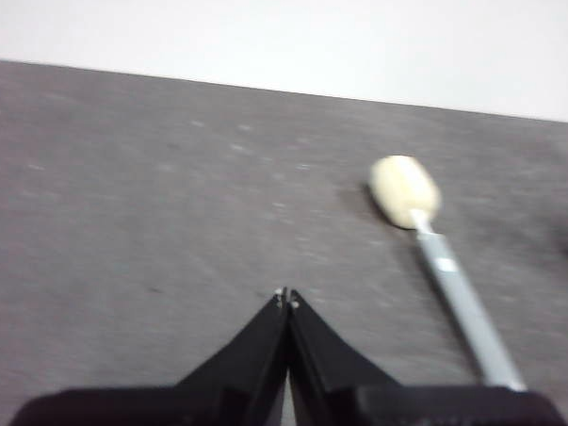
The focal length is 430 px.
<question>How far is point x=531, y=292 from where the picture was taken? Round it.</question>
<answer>37cm</answer>
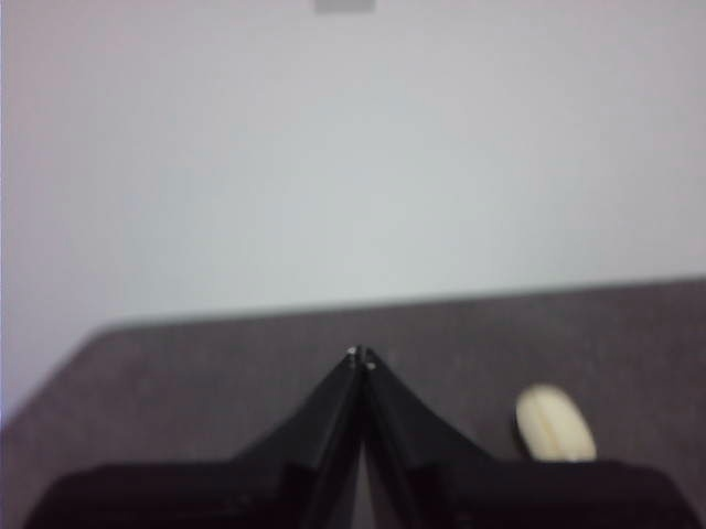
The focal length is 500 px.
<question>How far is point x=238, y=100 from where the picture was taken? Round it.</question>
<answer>69cm</answer>
